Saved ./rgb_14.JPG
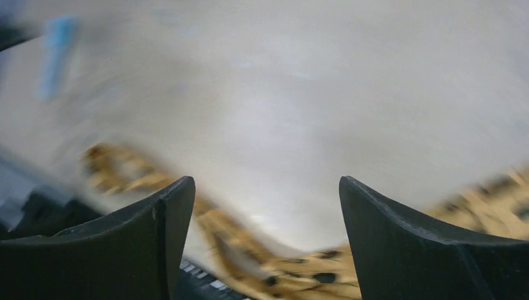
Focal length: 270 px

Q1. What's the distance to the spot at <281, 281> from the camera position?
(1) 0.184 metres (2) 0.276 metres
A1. 2

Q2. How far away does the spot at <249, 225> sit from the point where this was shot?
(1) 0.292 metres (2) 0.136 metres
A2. 1

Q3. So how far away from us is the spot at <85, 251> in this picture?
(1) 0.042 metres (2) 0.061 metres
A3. 2

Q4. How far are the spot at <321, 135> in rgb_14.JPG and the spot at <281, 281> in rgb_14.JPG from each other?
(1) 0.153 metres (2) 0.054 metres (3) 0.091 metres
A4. 1

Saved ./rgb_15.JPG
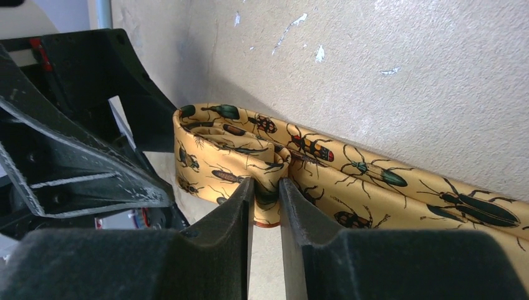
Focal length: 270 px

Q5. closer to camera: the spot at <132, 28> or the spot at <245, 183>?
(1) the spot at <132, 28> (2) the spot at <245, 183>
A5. 2

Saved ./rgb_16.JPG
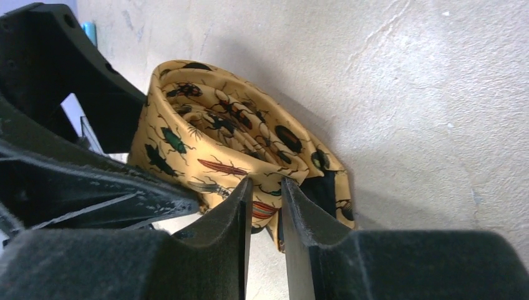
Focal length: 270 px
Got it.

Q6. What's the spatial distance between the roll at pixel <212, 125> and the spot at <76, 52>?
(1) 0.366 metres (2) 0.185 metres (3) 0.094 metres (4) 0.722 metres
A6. 3

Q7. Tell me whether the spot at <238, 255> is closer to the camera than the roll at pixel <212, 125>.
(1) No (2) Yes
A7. 2

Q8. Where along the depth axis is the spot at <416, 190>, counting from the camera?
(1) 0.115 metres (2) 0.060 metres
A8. 1

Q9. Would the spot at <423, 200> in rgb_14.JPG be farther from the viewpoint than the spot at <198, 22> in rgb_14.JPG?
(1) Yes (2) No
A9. 2

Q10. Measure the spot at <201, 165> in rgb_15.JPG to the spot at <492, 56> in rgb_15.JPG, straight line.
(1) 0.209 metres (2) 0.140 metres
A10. 2

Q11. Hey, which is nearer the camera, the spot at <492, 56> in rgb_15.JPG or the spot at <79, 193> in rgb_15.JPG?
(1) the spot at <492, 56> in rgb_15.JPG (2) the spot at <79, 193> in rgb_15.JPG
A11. 1

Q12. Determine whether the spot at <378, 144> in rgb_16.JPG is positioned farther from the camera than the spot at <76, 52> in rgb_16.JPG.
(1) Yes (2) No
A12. 2

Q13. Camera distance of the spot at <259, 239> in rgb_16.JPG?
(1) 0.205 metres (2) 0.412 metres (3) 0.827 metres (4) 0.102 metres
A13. 1

